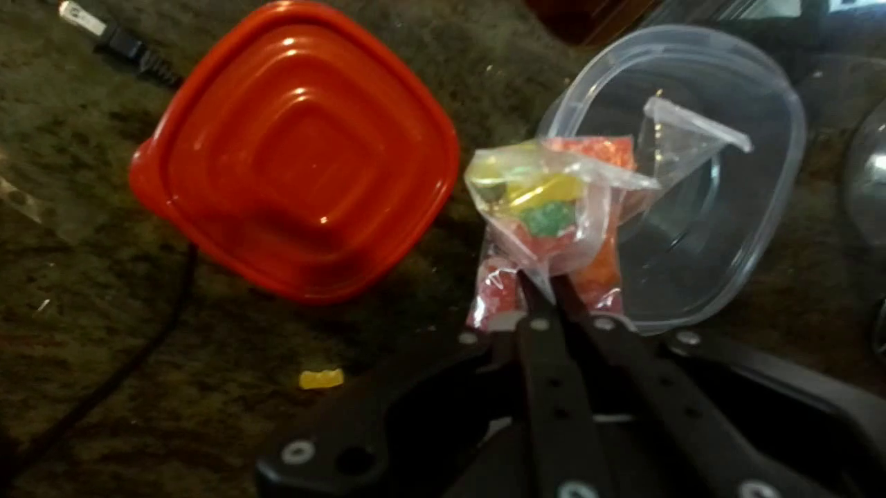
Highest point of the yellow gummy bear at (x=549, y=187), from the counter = 19 cm
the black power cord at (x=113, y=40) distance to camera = 24 cm
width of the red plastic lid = 15 cm
